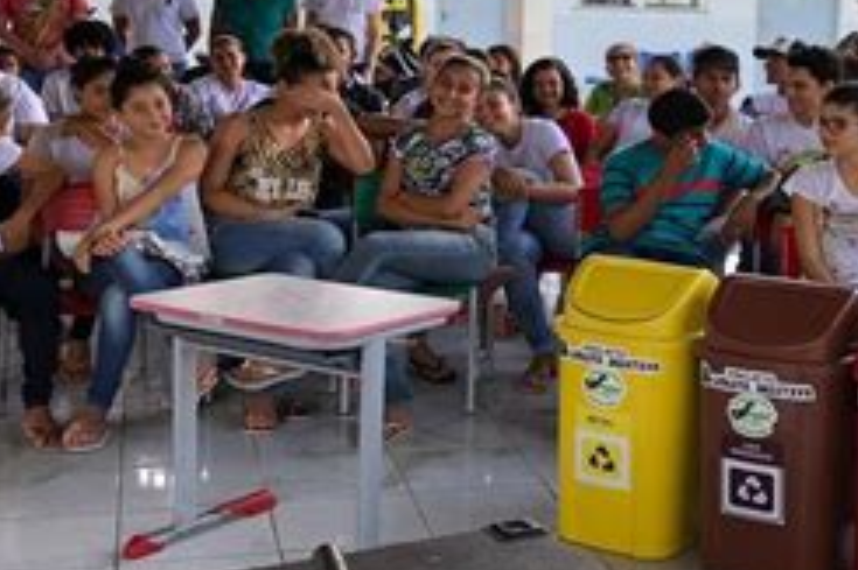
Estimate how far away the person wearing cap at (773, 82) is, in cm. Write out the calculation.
Opposite edges: (778, 37), (760, 118)
Actual size ≈ 35.6 cm
Apparent size = √((778 − 760)² + (118 − 37)²) = 83 px
Focal length ≈ 1460 px
Distance = focal length × actual size ÷ apparent size = 1460 × 35.6 ÷ 83 = 626.2 cm
